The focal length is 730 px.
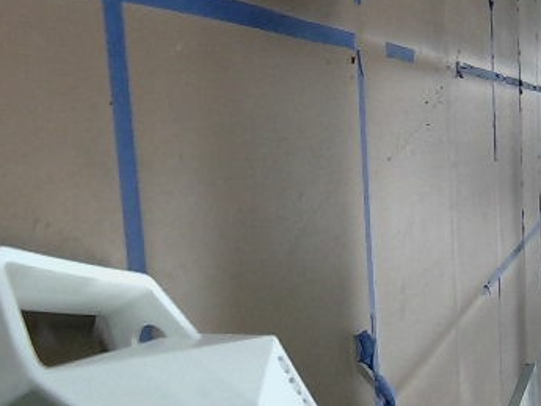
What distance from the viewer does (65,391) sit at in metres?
0.147

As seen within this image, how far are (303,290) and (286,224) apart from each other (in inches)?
1.52

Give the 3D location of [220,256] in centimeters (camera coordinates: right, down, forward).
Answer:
(-2.0, 2.2, 29.2)

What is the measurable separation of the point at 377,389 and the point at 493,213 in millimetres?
463

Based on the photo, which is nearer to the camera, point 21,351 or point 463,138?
point 21,351

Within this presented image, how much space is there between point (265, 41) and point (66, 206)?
0.500 feet

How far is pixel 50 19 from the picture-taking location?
0.682 ft

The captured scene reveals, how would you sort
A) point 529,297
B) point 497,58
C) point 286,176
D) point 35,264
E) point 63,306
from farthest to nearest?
1. point 529,297
2. point 497,58
3. point 286,176
4. point 63,306
5. point 35,264

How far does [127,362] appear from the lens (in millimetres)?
170

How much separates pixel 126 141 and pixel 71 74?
3.2 cm

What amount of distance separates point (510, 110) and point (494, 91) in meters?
0.133

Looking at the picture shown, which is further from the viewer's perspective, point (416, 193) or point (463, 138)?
point (463, 138)

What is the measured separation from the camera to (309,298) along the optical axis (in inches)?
14.73

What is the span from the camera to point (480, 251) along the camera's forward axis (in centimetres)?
79.7

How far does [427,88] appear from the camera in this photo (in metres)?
0.598

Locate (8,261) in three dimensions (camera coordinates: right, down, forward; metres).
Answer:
(-0.062, 0.014, 0.169)

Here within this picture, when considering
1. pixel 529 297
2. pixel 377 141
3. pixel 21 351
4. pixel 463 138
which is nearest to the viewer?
pixel 21 351

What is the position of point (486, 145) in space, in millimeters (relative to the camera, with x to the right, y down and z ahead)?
(249, -66, 845)

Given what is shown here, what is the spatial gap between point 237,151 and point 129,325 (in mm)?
112

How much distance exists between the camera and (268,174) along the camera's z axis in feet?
1.093

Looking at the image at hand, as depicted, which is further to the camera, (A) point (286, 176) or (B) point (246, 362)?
(A) point (286, 176)

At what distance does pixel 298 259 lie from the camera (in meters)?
0.361

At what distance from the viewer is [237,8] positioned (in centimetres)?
30.9
